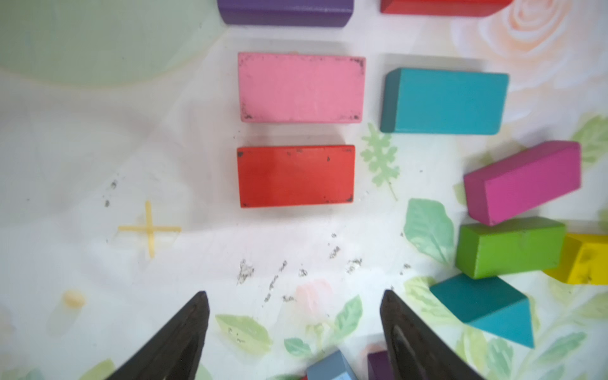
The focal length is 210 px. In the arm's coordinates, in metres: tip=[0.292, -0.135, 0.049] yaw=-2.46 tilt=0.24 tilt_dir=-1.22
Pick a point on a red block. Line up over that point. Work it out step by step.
Red block: at (286, 176)
Spot straight below the gripper: (292, 252)
Error right in the picture ≈ -0.003 m
Error up in the picture ≈ 0.049 m
Picture right, in the arm's axes = (cos(yaw), sin(yaw)) = (cos(-2.46), sin(-2.46)) = (-0.777, -0.630)
Picture up, in the arm's axes = (-sin(yaw), cos(yaw)) = (0.630, -0.777)
Move = error right * picture right + error up * picture up = -0.003 * (-0.777, -0.630) + 0.049 * (0.630, -0.777) = (0.033, -0.036) m
Goal = tip + move = (0.292, -0.135) + (0.033, -0.036) = (0.325, -0.171) m
Length of the move = sqrt(0.033^2 + (-0.036)^2) = 0.049 m
Lined up already (within 0.02 m)? 0.049 >= 0.02, so no
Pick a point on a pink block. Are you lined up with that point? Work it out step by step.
Pink block: at (292, 87)
Spot straight below the gripper: (292, 252)
Error right in the picture ≈ 0.001 m
Error up in the picture ≈ 0.090 m
Picture right, in the arm's axes = (cos(yaw), sin(yaw)) = (cos(-2.46), sin(-2.46)) = (-0.777, -0.630)
Picture up, in the arm's axes = (-sin(yaw), cos(yaw)) = (0.630, -0.777)
Move = error right * picture right + error up * picture up = 0.001 * (-0.777, -0.630) + 0.090 * (0.630, -0.777) = (0.056, -0.071) m
Goal = tip + move = (0.292, -0.135) + (0.056, -0.071) = (0.348, -0.206) m
Length of the move = sqrt(0.056^2 + (-0.071)^2) = 0.090 m
Lined up (within 0.02 m)? 0.090 >= 0.02, so no
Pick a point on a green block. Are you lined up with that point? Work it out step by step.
Green block: at (518, 246)
Spot straight below the gripper: (292, 252)
Error right in the picture ≈ 0.144 m
Error up in the picture ≈ 0.003 m
Picture right, in the arm's axes = (cos(yaw), sin(yaw)) = (cos(-2.46), sin(-2.46)) = (-0.777, -0.630)
Picture up, in the arm's axes = (-sin(yaw), cos(yaw)) = (0.630, -0.777)
Move = error right * picture right + error up * picture up = 0.144 * (-0.777, -0.630) + 0.003 * (0.630, -0.777) = (-0.110, -0.093) m
Goal = tip + move = (0.292, -0.135) + (-0.110, -0.093) = (0.182, -0.228) m
Length of the move = sqrt((-0.110)^2 + (-0.093)^2) = 0.144 m
Lined up (within 0.02 m)? 0.144 >= 0.02, so no
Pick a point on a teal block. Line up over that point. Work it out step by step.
Teal block: at (444, 102)
Spot straight below the gripper: (292, 252)
Error right in the picture ≈ 0.078 m
Error up in the picture ≈ 0.083 m
Picture right, in the arm's axes = (cos(yaw), sin(yaw)) = (cos(-2.46), sin(-2.46)) = (-0.777, -0.630)
Picture up, in the arm's axes = (-sin(yaw), cos(yaw)) = (0.630, -0.777)
Move = error right * picture right + error up * picture up = 0.078 * (-0.777, -0.630) + 0.083 * (0.630, -0.777) = (-0.008, -0.114) m
Goal = tip + move = (0.292, -0.135) + (-0.008, -0.114) = (0.284, -0.249) m
Length of the move = sqrt((-0.008)^2 + (-0.114)^2) = 0.114 m
Lined up already (within 0.02 m)? 0.114 >= 0.02, so no
